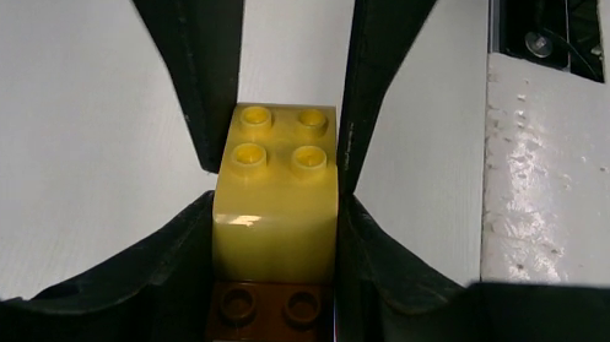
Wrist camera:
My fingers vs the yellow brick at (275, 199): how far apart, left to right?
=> Right: 0.2 centimetres.
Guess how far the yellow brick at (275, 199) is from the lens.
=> Approx. 11.9 centimetres.
